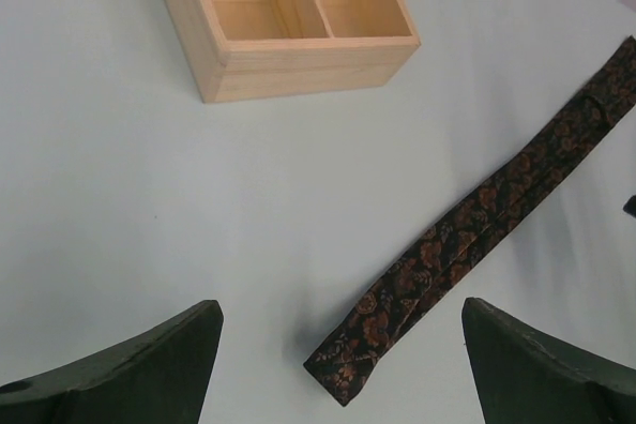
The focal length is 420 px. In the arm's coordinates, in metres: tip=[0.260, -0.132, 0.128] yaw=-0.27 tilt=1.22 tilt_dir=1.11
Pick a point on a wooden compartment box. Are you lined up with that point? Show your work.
Wooden compartment box: at (250, 48)
Where the gripper would land if lowered vertically: (250, 331)
Offset right in the image: about -0.024 m
Offset up in the image: about 0.153 m
Image right, in the arm's axes = (cos(yaw), sin(yaw)) = (cos(-0.27), sin(-0.27)) = (0.964, -0.267)
Image up, in the arm's axes = (-sin(yaw), cos(yaw)) = (0.267, 0.964)
Move = offset right * image right + offset up * image up = -0.024 * (0.964, -0.267) + 0.153 * (0.267, 0.964) = (0.018, 0.154) m
New position = tip + move = (0.260, -0.132) + (0.018, 0.154) = (0.278, 0.022) m
Distance to move = sqrt(0.018^2 + 0.154^2) = 0.155 m
Lined up (within 0.02 m)? 0.155 >= 0.02, so no
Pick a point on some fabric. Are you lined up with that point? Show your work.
Fabric: at (447, 252)
Where the gripper would land if lowered vertically: (250, 331)
Offset right in the image: about 0.148 m
Offset up in the image: about 0.067 m
Image right, in the arm's axes = (cos(yaw), sin(yaw)) = (cos(-0.27), sin(-0.27)) = (0.964, -0.267)
Image up, in the arm's axes = (-sin(yaw), cos(yaw)) = (0.267, 0.964)
Move = offset right * image right + offset up * image up = 0.148 * (0.964, -0.267) + 0.067 * (0.267, 0.964) = (0.161, 0.025) m
New position = tip + move = (0.260, -0.132) + (0.161, 0.025) = (0.421, -0.107) m
Distance to move = sqrt(0.161^2 + 0.025^2) = 0.163 m
Lined up (within 0.02 m)? 0.163 >= 0.02, so no
